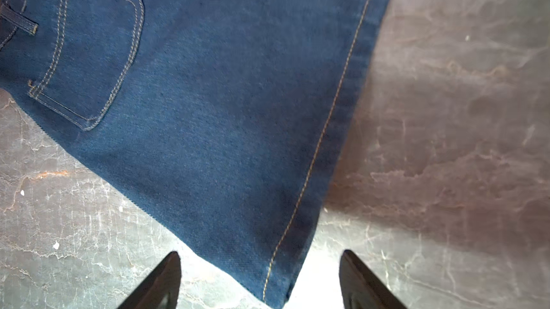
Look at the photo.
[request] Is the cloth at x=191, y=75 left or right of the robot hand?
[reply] left
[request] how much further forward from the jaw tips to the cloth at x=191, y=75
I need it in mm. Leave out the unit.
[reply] 101
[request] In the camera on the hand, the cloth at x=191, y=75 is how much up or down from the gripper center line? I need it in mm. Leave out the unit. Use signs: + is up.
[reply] 57
